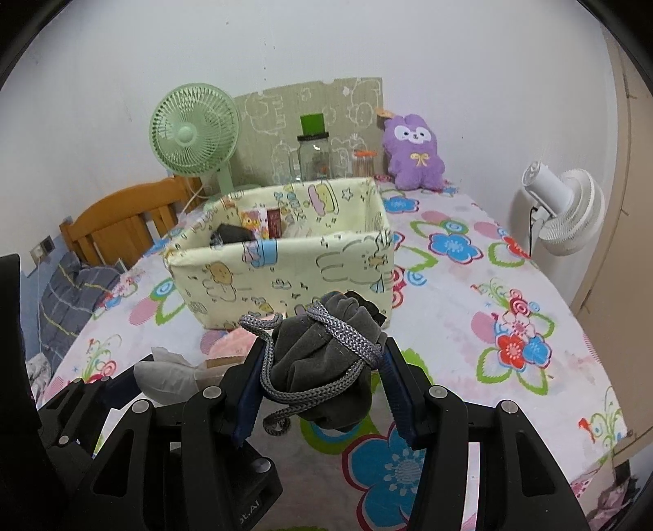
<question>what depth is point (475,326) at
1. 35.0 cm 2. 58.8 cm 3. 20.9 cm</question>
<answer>3</answer>
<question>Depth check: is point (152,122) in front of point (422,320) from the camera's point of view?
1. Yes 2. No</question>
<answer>2</answer>
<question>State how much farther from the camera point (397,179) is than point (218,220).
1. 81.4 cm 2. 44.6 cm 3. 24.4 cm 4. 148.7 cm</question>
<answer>3</answer>
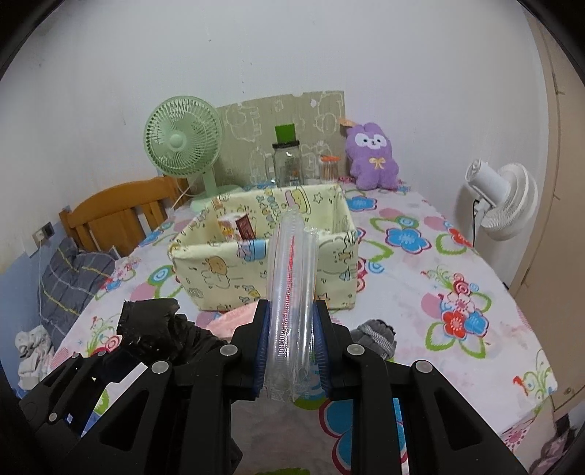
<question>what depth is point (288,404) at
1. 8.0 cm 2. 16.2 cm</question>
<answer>2</answer>
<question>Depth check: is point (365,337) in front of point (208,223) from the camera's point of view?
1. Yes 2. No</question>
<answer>1</answer>
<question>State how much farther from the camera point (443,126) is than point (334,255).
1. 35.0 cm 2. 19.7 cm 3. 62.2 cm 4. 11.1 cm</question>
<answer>1</answer>
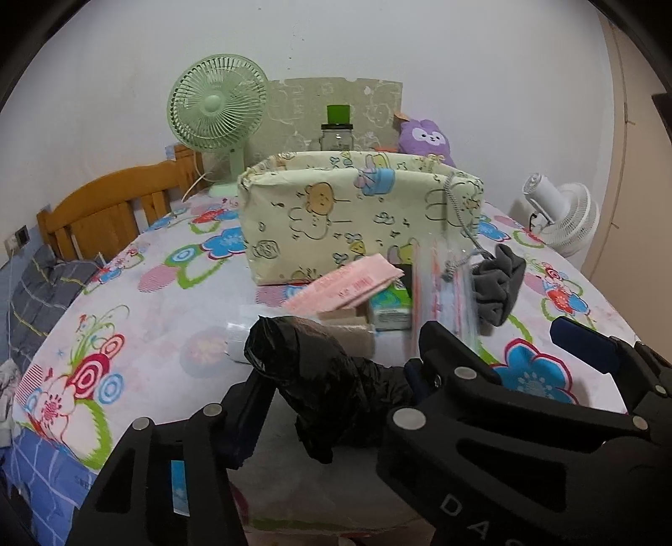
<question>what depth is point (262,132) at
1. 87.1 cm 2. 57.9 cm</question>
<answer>2</answer>
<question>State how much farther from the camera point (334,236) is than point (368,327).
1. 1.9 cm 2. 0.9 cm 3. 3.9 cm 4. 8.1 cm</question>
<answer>3</answer>
